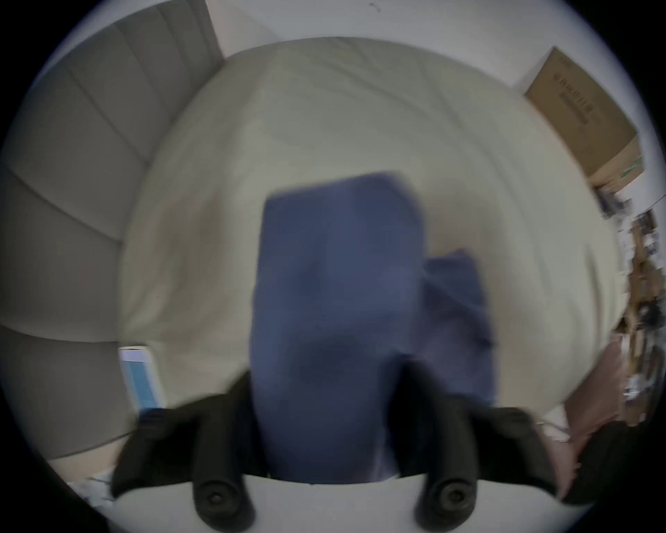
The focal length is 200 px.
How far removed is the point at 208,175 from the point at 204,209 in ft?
0.183

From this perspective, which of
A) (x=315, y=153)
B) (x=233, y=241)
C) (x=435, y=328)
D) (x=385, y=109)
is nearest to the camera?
(x=435, y=328)

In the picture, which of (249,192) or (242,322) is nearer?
(242,322)

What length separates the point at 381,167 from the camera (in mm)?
210

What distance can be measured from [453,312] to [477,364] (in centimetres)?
6.9

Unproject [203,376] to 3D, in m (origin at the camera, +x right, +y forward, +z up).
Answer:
(-0.138, 0.160, -0.117)

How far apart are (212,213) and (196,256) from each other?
54mm

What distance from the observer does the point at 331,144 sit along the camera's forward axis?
0.219 metres

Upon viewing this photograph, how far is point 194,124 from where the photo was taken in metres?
0.249

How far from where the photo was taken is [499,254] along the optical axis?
0.184 meters

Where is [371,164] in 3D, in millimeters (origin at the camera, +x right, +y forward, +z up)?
(45, 211, 122)

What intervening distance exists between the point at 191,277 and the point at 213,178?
0.130 metres

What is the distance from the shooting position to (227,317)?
0.174m

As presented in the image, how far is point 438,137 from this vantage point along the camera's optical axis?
0.748 ft

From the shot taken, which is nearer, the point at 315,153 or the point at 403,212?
the point at 403,212

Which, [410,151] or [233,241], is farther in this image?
[410,151]

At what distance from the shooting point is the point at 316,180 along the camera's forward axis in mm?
206

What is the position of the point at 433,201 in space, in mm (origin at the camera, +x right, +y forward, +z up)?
(115, 200, 75)

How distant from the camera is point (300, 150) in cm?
21.7

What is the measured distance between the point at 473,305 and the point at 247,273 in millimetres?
235

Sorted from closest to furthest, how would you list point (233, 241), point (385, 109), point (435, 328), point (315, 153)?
point (435, 328), point (233, 241), point (315, 153), point (385, 109)

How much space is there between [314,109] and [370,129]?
0.097 m

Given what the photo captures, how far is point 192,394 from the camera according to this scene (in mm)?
154
